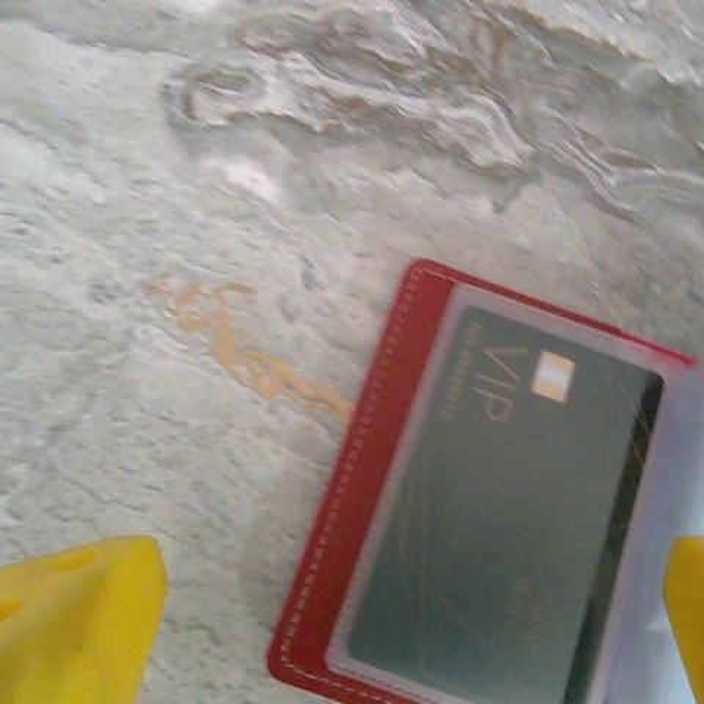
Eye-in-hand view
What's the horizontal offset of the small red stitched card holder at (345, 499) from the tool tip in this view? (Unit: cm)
1.6 left
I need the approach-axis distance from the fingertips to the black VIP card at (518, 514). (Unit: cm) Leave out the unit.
3.7
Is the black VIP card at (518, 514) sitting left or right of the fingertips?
right
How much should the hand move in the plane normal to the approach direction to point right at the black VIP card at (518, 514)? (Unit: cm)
2.5 right, then 2.1 down
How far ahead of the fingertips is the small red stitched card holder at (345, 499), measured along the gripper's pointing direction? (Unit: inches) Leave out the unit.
1.5
